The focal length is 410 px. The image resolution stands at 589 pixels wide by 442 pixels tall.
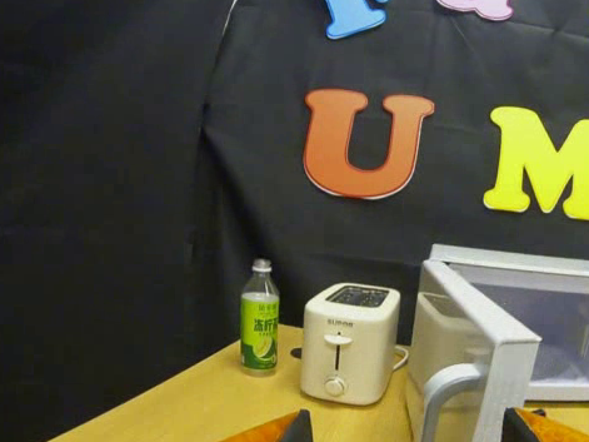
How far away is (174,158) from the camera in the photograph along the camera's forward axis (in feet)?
3.094

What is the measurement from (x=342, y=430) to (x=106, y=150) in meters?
0.761

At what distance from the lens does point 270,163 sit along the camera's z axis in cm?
96.5

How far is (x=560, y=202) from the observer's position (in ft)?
2.445

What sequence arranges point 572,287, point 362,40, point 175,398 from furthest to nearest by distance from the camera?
point 362,40 > point 175,398 > point 572,287

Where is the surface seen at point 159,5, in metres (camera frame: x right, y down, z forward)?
(-0.385, -0.590, 0.826)

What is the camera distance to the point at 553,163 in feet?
2.471

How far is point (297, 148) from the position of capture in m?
0.947

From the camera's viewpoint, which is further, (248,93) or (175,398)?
(248,93)

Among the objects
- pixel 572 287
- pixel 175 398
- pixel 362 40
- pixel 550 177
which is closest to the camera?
pixel 572 287

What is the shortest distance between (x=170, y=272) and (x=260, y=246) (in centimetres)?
24.0

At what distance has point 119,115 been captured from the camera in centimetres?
82.0

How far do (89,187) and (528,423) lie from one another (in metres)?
0.883

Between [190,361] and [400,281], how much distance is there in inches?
24.08

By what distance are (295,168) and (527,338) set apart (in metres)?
0.804

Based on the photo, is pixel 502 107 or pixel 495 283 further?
pixel 502 107

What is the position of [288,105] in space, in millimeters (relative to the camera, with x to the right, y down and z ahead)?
(-28, -319, 958)

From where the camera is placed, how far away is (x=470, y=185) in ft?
2.681

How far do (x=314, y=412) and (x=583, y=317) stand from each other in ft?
1.470

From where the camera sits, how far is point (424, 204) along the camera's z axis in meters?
0.849

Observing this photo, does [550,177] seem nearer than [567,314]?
No

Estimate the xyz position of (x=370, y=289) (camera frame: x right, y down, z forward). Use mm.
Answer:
(124, 129, 644)

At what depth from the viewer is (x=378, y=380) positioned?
0.501 m
